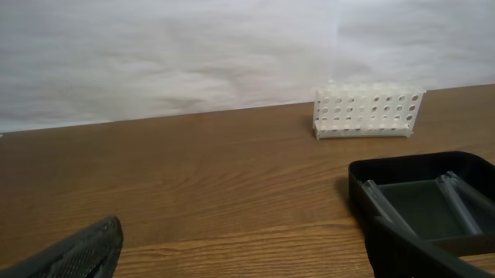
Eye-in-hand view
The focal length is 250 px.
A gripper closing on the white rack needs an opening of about 3.9 inches.
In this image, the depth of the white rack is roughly 18.3 inches.
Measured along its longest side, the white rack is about 7.4 inches.
